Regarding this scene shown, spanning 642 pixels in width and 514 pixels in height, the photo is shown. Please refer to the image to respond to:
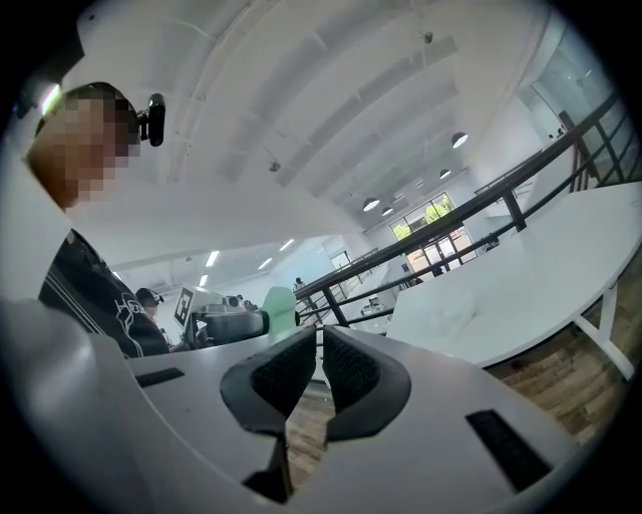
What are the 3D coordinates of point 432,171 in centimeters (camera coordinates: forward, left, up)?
(536.7, -496.3, 366.1)

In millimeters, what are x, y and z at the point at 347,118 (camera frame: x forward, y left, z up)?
(2729, -593, 3024)

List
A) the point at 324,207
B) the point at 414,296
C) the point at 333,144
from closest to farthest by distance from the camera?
the point at 414,296 → the point at 333,144 → the point at 324,207

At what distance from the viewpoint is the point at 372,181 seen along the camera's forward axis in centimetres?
561.3

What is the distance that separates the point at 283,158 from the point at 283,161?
0.091m

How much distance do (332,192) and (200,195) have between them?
4.347 metres

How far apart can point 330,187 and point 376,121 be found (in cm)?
250.1

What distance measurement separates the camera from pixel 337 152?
3.785 metres

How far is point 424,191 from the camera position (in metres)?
6.023

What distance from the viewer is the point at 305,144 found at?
10.125 feet

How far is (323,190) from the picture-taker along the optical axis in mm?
5031

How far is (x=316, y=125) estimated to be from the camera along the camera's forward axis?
2774 millimetres

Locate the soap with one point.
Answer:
(279, 305)

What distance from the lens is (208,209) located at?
7.755ft

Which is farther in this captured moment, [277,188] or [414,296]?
[277,188]

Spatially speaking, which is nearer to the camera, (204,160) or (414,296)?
(414,296)

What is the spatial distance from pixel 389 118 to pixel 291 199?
3565 millimetres

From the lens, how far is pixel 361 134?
11.130 feet
